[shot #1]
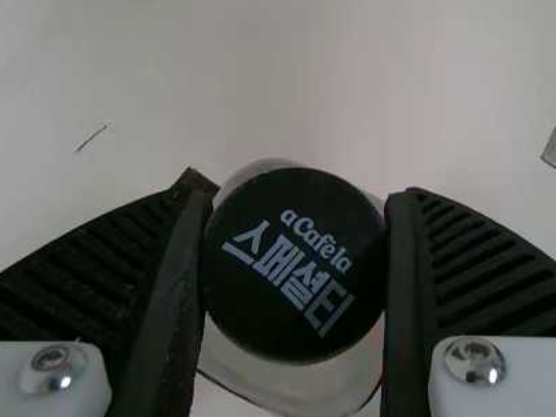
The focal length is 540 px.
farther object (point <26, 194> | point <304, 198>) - point <26, 194>
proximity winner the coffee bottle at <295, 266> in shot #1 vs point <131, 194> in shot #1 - the coffee bottle at <295, 266> in shot #1
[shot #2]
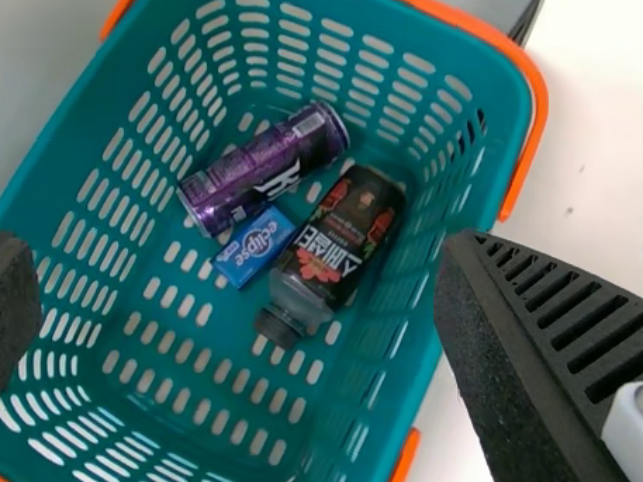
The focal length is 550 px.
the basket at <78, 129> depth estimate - 32.4 centimetres
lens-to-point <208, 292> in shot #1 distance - 11.0 centimetres
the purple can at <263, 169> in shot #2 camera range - 45.9 centimetres
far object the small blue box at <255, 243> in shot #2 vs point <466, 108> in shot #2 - the small blue box at <255, 243> in shot #2
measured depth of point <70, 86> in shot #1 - 33.1 centimetres
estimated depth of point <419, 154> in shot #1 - 33.0 centimetres
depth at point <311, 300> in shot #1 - 10.8 centimetres
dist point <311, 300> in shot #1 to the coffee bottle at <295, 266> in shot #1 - 0.7 centimetres
